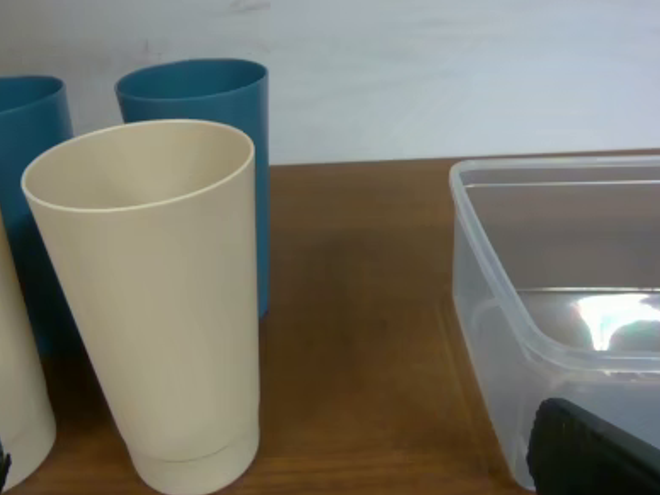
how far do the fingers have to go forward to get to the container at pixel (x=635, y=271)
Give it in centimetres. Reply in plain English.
Along the gripper's pointing direction, the container at pixel (x=635, y=271) lies ahead of the fingertips by 25.9 cm.

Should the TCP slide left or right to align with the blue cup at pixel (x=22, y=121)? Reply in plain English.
To grasp the blue cup at pixel (x=22, y=121), the jaws have to slide left.

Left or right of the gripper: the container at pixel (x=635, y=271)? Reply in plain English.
In the photo, the container at pixel (x=635, y=271) is found to the right of the gripper.

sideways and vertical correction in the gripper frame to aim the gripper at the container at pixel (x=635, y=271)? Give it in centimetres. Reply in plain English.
In the gripper frame, pointing the fingers straight at the container at pixel (x=635, y=271) calls for a shift of 25.1 cm to the right and 11.6 cm down.

